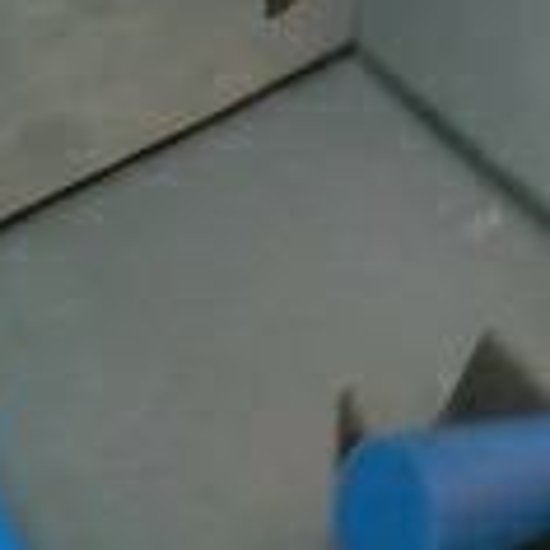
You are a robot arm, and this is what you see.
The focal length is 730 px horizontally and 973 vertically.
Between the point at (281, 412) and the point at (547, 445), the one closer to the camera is the point at (547, 445).
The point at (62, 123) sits 49 centimetres from the camera.
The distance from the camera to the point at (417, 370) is 41 centimetres.
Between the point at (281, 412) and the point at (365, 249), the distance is 11 centimetres.
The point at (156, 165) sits 52 centimetres from the camera.
